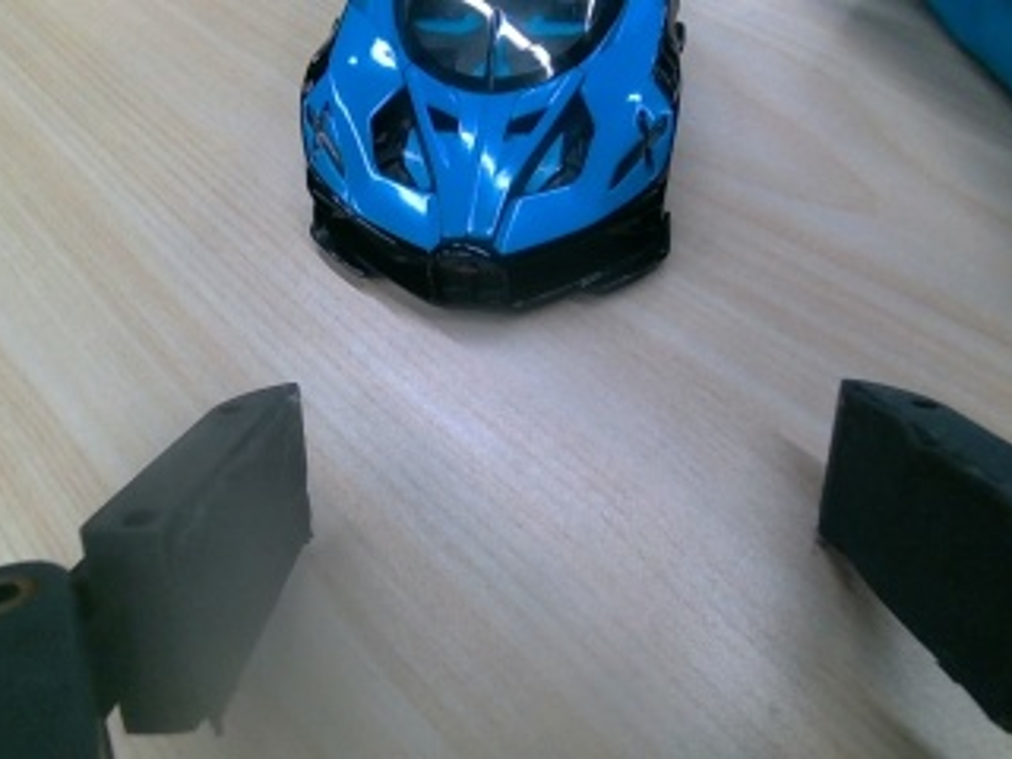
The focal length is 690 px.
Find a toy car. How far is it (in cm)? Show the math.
Pixel: (488, 105)
Edges: (305, 153), (668, 153)
Span in the image = 668 - 305 = 363 px
Physical span ≈ 6.3 cm
Distance = focal length · physical span / span in the image = 690 · 6.3 / 363 = 12.0 cm
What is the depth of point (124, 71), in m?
0.166
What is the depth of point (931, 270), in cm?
12.2
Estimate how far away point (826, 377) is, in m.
0.113
